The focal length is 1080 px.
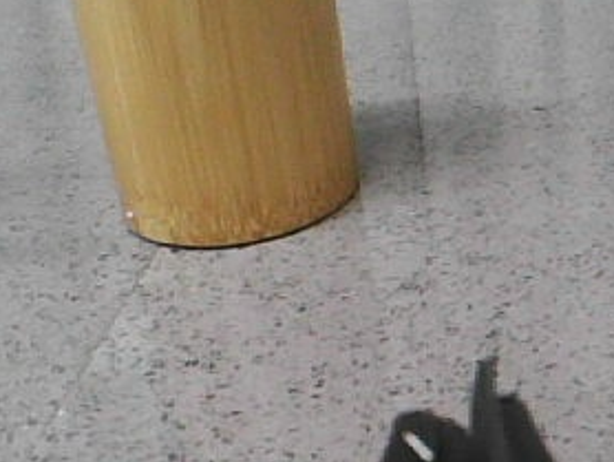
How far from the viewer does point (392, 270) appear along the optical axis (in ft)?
1.051

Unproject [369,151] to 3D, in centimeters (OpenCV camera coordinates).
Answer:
(2.3, -2.9, 40.1)

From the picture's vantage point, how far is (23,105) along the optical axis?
50.6 centimetres

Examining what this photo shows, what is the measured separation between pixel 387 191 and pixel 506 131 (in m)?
0.060

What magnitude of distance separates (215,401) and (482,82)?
22.3 cm

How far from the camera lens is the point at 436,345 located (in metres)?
0.282

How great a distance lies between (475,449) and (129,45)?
246mm

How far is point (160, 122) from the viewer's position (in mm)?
333

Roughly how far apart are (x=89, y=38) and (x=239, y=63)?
4.8 cm

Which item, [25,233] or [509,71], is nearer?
[25,233]

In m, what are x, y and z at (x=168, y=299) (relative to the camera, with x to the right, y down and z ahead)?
(-0.040, 0.020, 0.327)

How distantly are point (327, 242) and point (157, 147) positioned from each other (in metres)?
0.059

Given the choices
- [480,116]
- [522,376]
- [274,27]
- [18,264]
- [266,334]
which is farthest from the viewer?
[480,116]

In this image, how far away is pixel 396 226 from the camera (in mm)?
346

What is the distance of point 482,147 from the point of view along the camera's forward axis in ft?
1.279

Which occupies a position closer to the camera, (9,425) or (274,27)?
(9,425)

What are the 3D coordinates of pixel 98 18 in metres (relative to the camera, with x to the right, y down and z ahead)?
(-0.060, -0.062, 0.327)

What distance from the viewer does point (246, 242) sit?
1.142 ft

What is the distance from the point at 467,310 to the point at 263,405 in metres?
0.062

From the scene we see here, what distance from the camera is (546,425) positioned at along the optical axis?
0.247 meters

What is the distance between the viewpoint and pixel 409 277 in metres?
0.315

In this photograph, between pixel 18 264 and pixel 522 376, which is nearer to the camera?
pixel 522 376

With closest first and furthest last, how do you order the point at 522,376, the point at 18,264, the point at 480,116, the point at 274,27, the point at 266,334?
1. the point at 522,376
2. the point at 266,334
3. the point at 274,27
4. the point at 18,264
5. the point at 480,116
